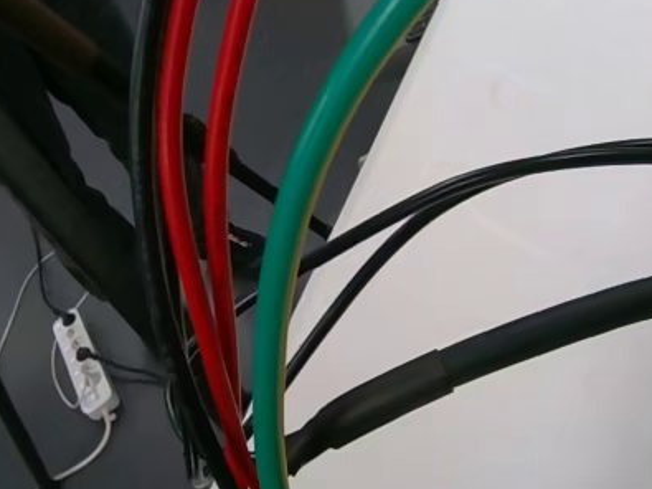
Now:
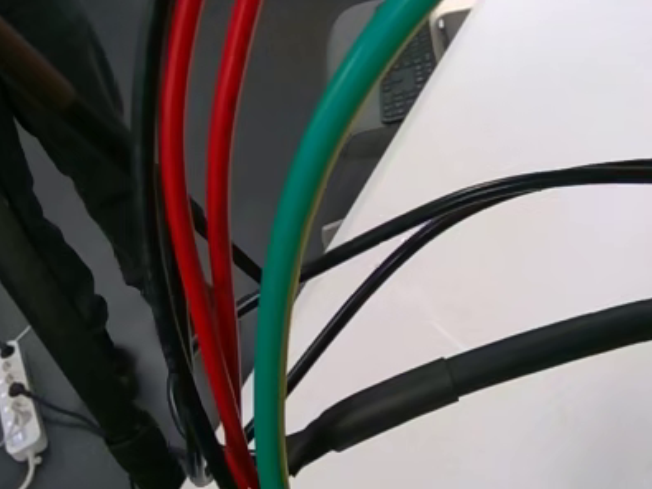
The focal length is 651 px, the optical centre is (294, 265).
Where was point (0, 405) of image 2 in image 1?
[70, 370]
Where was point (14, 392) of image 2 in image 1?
[81, 356]
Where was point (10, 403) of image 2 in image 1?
[79, 367]
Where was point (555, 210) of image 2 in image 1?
[593, 94]
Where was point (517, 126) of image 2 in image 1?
[545, 15]
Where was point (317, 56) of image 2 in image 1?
out of view
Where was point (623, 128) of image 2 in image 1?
out of view
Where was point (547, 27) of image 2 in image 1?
out of view
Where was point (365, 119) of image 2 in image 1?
hidden
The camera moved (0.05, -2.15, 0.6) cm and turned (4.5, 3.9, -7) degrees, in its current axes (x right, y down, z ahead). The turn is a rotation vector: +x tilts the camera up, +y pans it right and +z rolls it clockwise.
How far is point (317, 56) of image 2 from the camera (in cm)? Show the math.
Same point in image 1: out of view, so can't triangulate
Estimated depth ≈ 211.2 cm
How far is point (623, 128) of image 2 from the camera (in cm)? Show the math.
Same point in image 1: out of view, so can't triangulate
Estimated depth ≈ 54.3 cm
